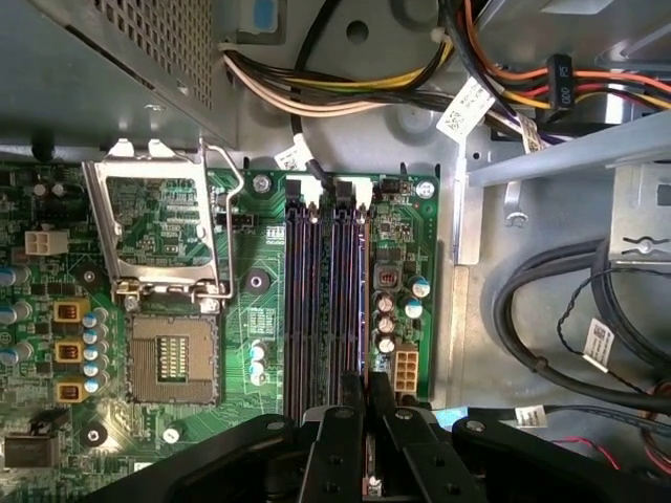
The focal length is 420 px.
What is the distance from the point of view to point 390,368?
184mm

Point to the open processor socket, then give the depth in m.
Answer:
[174, 361], 0.189 m

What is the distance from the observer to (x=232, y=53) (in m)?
0.16

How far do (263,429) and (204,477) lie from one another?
0.02m

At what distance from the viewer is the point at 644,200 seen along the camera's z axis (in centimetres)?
14.5

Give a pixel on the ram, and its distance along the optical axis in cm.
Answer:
(364,313), 17.6 cm

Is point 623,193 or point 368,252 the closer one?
point 623,193

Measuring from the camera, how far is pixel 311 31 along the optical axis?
184mm

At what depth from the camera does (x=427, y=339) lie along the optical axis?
19.2 cm

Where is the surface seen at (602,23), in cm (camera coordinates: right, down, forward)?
(8.8, -7.7, 13.5)

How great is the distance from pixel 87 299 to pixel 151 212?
0.161ft

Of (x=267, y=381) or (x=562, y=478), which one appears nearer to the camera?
(x=562, y=478)

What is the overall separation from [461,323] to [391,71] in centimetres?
12.4

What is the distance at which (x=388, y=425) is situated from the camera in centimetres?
11.0

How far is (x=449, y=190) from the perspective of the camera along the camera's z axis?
19.3 cm

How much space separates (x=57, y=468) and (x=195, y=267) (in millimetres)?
120

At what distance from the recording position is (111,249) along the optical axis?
175 mm

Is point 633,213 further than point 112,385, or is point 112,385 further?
point 112,385

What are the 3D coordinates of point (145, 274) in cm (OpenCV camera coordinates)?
(-8.3, 0.8, 17.9)
